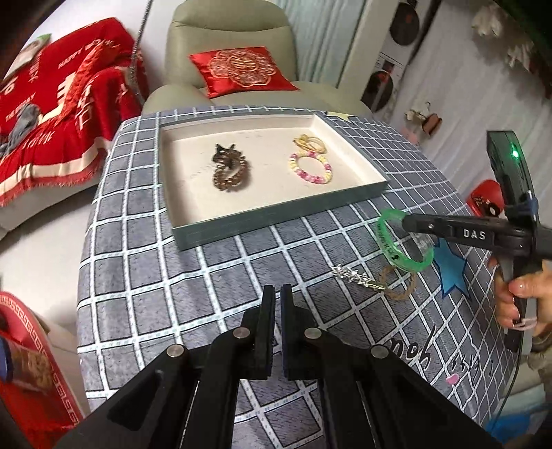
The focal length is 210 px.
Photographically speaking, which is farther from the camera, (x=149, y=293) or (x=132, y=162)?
(x=132, y=162)

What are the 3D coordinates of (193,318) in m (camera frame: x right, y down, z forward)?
(-0.069, 0.067, 0.153)

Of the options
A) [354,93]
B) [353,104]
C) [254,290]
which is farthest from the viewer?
[354,93]

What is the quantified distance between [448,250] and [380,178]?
17.1 cm

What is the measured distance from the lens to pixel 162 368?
51 millimetres

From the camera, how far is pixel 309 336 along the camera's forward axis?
7.2 cm

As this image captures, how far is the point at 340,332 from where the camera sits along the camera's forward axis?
16.9cm

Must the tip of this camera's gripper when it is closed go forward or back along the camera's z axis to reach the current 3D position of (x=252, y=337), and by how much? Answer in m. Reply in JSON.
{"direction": "back", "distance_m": 0.056}

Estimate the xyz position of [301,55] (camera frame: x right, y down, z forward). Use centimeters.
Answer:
(14.5, -116.2, 99.4)

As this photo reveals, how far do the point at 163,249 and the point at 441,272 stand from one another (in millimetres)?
352

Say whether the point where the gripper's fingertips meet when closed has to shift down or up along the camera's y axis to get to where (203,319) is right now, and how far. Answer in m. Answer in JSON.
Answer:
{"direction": "down", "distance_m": 0.032}

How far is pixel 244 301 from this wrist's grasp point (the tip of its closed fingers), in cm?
5.3

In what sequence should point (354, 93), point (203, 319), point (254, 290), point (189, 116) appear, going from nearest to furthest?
point (203, 319) < point (254, 290) < point (189, 116) < point (354, 93)

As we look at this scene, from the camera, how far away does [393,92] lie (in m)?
1.675

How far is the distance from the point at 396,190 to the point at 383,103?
1992 millimetres

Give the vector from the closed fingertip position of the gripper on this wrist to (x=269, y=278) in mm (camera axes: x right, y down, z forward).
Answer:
(-8, 3, 57)

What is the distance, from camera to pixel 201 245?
194 millimetres

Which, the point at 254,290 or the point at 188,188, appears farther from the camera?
the point at 188,188

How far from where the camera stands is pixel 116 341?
12.2cm

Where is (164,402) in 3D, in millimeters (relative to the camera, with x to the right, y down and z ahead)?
(-32, 46, 39)

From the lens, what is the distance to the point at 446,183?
0.430m

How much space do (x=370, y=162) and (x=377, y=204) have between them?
2.80 inches

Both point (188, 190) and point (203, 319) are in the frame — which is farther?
point (188, 190)

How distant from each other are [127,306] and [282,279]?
0.144 meters

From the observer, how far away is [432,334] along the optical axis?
179mm

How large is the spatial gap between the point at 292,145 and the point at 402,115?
2402mm

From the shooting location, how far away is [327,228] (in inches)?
9.35
